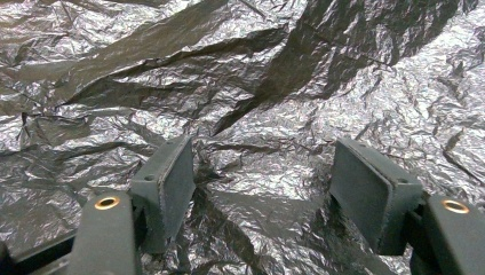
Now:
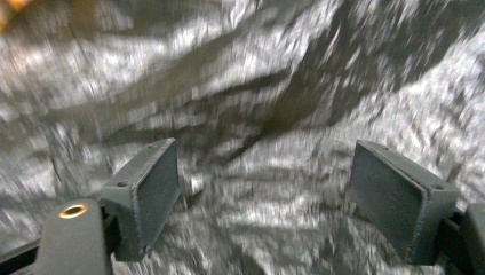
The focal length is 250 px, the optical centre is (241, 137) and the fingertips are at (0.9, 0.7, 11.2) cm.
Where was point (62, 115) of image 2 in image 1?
[37, 70]
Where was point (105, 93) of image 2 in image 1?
[87, 51]
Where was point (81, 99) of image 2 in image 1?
[60, 55]
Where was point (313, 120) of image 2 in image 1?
[309, 88]
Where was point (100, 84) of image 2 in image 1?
[81, 41]
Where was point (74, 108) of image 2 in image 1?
[51, 64]
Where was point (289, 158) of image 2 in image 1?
[282, 126]
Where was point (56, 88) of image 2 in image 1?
[31, 42]
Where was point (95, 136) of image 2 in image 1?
[73, 92]
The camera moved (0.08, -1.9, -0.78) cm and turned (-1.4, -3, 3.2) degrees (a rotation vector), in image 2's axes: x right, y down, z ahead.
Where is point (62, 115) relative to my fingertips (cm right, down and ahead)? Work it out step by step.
Match in image 1: (37, 70)
Lens distortion: small
With the camera's turn undone = (37, 70) rotated by (1.4, 3, -3.2) degrees = (53, 77)
Parallax in y = 77 − 115 = -38 px
Pixels from centre = 77 − 137 = -60 px
Depth = (focal length × move down − pixels from centre × move ahead) ÷ parallax = (250 × (-1.9) − (-60) × (-0.78)) ÷ (-38) = (-475 − 46.8) ÷ (-38) = -521.8 ÷ (-38) = 13.7 cm
Right of the camera ≈ -10.0 cm
Down from the camera ≈ -1.2 cm
Offset = (right, down, depth) − fingertips = (-10.0, -1.2, 13.7) − (0.9, 0.7, 11.2) = (-10.9, -1.9, 2.5) cm
Between the fingers? no
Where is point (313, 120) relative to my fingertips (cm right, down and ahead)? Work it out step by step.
Match in image 1: (309, 88)
Lens distortion: small
With the camera's turn undone = (309, 88) rotated by (1.4, 3, -3.2) degrees = (321, 77)
Parallax in y = 77 − 120 = -43 px
Pixels from centre = 77 − 137 = -60 px
Depth = (focal length × move down − pixels from centre × move ahead) ÷ parallax = (250 × (-1.9) − (-60) × (-0.78)) ÷ (-43) = (-475 − 46.8) ÷ (-43) = -521.8 ÷ (-43) = 12.1 cm
Right of the camera = (x − centre x) × depth ÷ focal length = (313 − 241) × 12.1 ÷ 250 = 3.5 cm
Down from the camera = (y − centre y) × depth ÷ focal length = (120 − 137) × 12.1 ÷ 250 = -0.8 cm
Offset = (right, down, depth) − fingertips = (3.5, -0.8, 12.1) − (0.9, 0.7, 11.2) = (2.6, -1.5, 0.9) cm
Between the fingers? maybe
